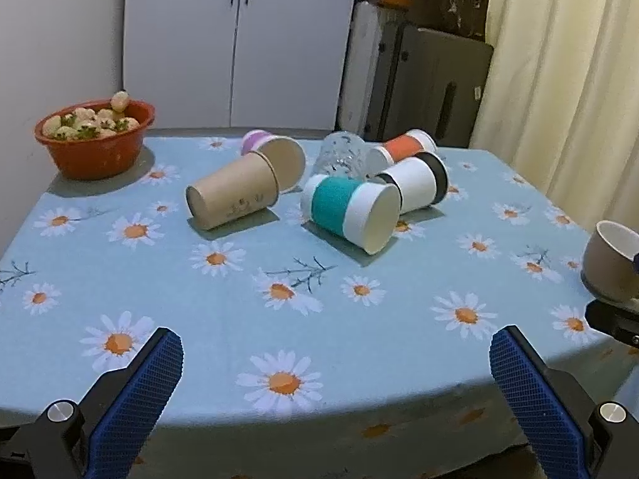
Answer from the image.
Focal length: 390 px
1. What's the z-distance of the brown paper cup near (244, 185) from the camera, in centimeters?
39.8 cm
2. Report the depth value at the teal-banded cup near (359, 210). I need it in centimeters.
37.6 cm
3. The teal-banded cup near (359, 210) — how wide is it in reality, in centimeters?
6.2 cm
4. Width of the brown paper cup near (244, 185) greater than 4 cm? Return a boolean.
true
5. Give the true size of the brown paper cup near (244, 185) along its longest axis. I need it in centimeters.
10.0 cm
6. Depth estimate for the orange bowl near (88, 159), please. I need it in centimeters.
41.4 cm
